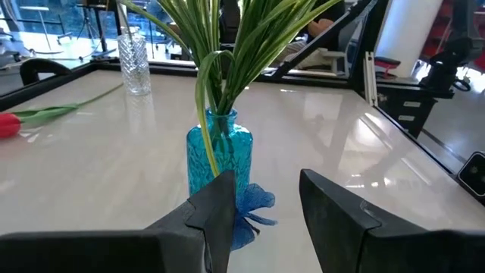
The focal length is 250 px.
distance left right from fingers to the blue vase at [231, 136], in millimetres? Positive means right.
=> -23
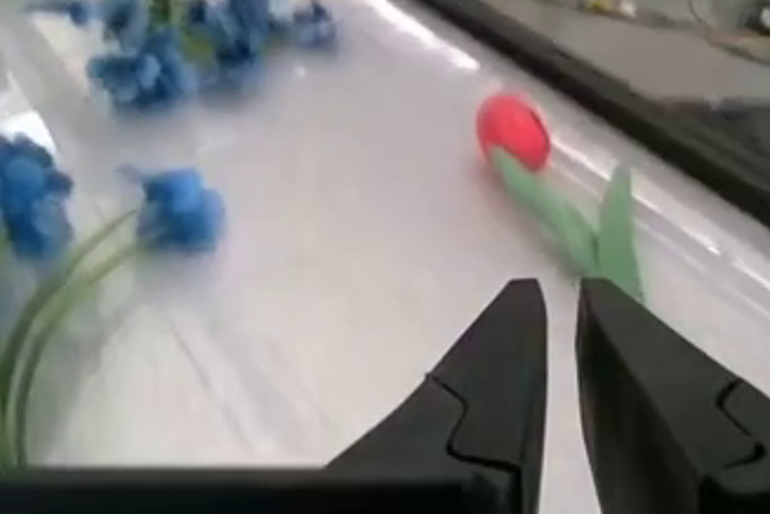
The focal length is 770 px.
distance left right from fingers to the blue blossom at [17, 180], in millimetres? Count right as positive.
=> -178
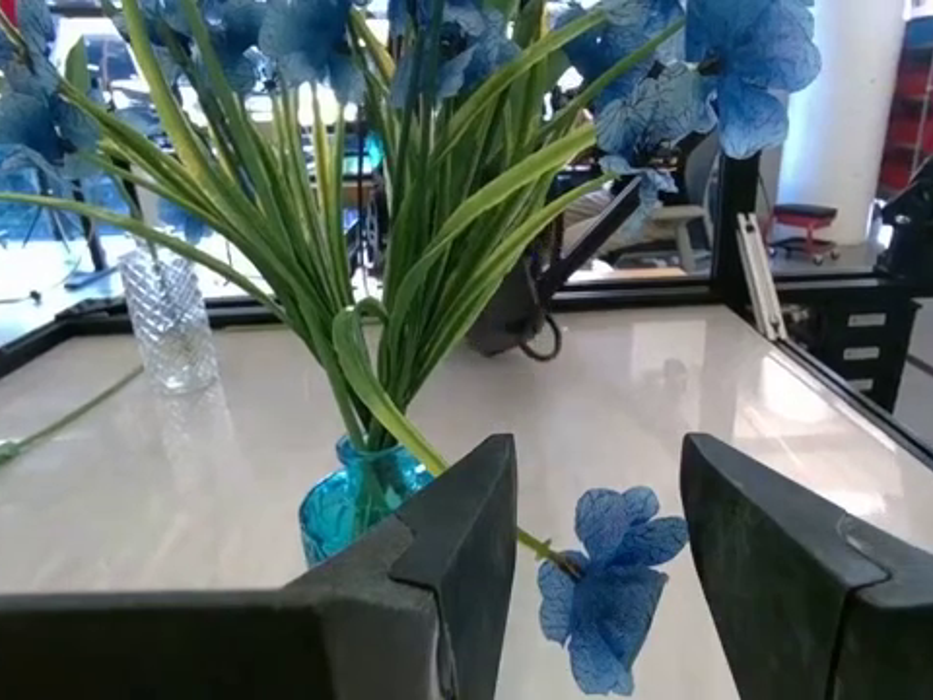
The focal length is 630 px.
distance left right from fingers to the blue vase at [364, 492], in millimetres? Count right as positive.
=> -76
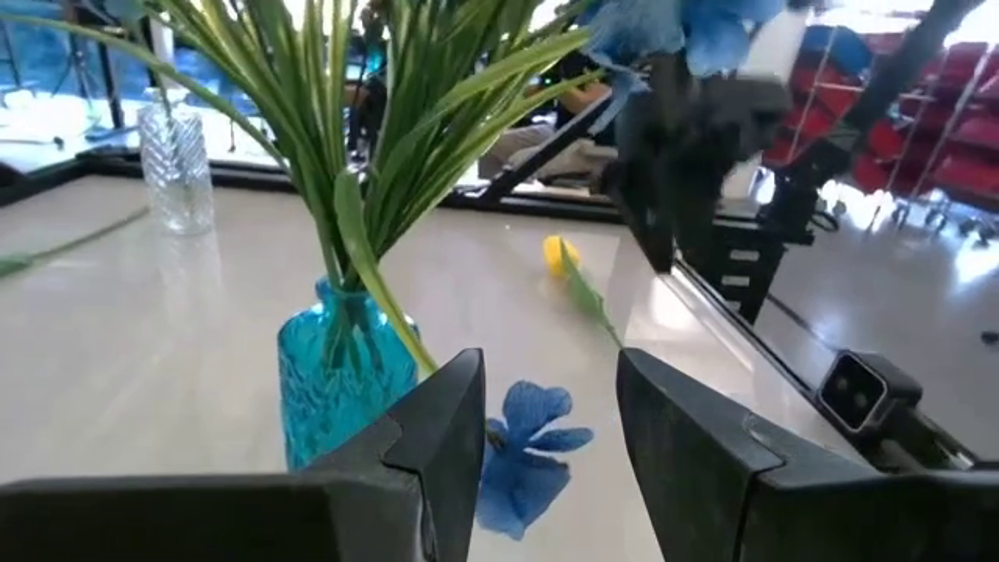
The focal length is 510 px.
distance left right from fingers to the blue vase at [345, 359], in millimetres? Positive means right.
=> -80
